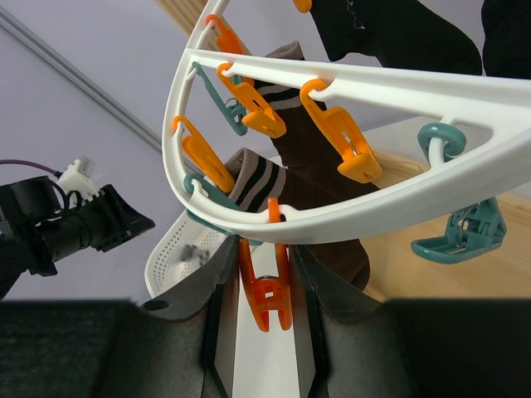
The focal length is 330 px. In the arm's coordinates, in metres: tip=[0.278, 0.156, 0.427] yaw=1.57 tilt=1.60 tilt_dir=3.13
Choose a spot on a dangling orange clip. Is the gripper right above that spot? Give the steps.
Dangling orange clip: at (257, 289)
Where the gripper would land: (265, 244)
Error right in the picture ≈ -0.005 m
Error up in the picture ≈ -0.019 m
Picture right, in the arm's axes = (cos(yaw), sin(yaw)) = (cos(1.57), sin(1.57)) = (0.001, 1.000)
Picture up, in the arm's axes = (-sin(yaw), cos(yaw)) = (-1.000, 0.001)
Move = error right * picture right + error up * picture up = -0.005 * (0.001, 1.000) + (-0.019) * (-1.000, 0.001) = (0.019, -0.005) m
New position = tip + move = (0.278, 0.156) + (0.019, -0.005) = (0.297, 0.151) m
Length of the move = sqrt(0.019^2 + (-0.005)^2) = 0.01965 m
Lined up (within 0.02 m)? 0.01965 < 0.02, so yes
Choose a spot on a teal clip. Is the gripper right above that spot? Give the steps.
Teal clip: at (216, 195)
Where the gripper would land: (265, 244)
Error right in the picture ≈ -0.028 m
Error up in the picture ≈ 0.041 m
Picture right, in the arm's axes = (cos(yaw), sin(yaw)) = (cos(1.57), sin(1.57)) = (0.001, 1.000)
Picture up, in the arm's axes = (-sin(yaw), cos(yaw)) = (-1.000, 0.001)
Move = error right * picture right + error up * picture up = -0.028 * (0.001, 1.000) + 0.041 * (-1.000, 0.001) = (-0.041, -0.028) m
New position = tip + move = (0.278, 0.156) + (-0.041, -0.028) = (0.237, 0.128) m
Length of the move = sqrt((-0.041)^2 + (-0.028)^2) = 0.050 m
Lined up (within 0.02 m)? 0.050 >= 0.02, so no
